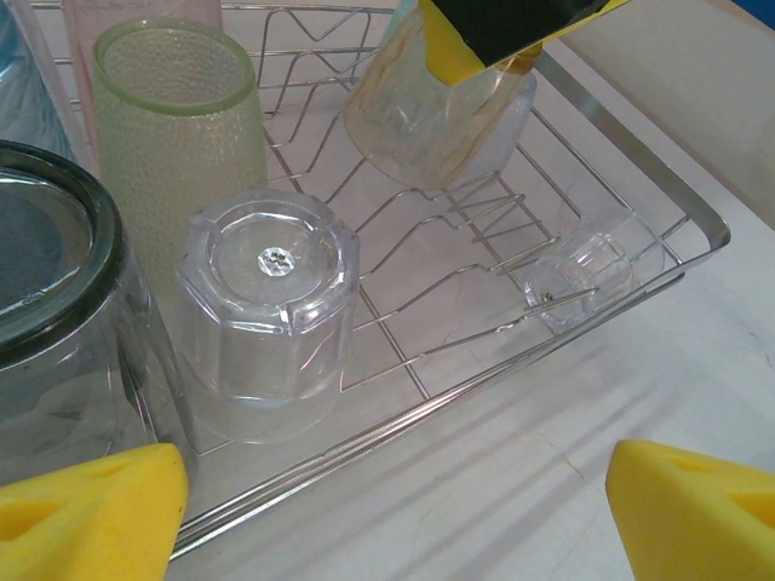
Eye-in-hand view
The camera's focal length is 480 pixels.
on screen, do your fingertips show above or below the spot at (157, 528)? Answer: above
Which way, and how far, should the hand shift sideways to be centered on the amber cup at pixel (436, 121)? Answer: right by 20 millimetres
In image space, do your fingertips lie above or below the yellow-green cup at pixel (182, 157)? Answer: below
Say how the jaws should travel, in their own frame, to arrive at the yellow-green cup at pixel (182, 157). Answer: left by 82 millimetres, then up by 39 millimetres, then forward by 118 millimetres
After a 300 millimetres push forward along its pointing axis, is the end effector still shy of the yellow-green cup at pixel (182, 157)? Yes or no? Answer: no
